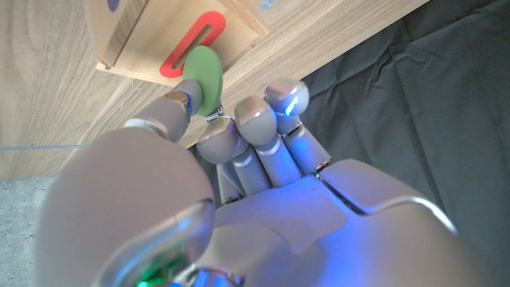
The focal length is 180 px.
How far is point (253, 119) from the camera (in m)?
0.083
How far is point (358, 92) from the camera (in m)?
0.425
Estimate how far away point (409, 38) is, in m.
0.371
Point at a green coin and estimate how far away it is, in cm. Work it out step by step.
Position in the image: (202, 64)
Opposite edges: (192, 49), (216, 106)
Apparent span = sqrt((216 - 192)^2 + (106 - 49)^2) = 62 px
True span: about 4.0 cm
Depth = focal length * true span / apparent span = 180 * 4.0 / 62 = 11.6 cm
